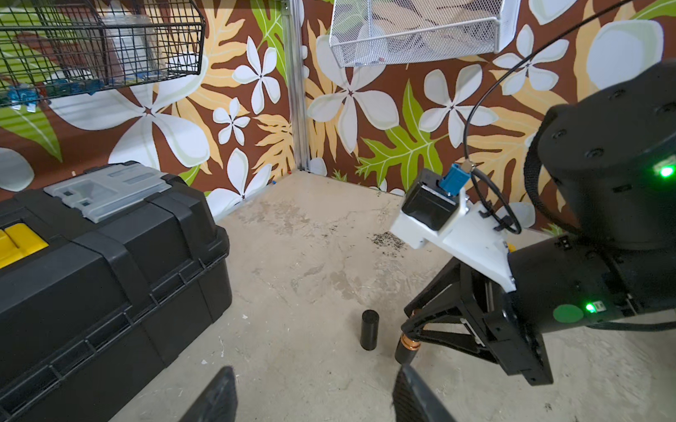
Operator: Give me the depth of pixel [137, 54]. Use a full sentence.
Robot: The camera's distance to pixel [137, 54] comes out to 397 millimeters.
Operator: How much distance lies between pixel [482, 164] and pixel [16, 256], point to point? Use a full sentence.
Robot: Taking depth into account, pixel [482, 164] and pixel [16, 256] are 691 millimeters apart.
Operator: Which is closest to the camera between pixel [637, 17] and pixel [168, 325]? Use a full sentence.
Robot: Between pixel [168, 325] and pixel [637, 17], the nearer to the camera turns out to be pixel [168, 325].
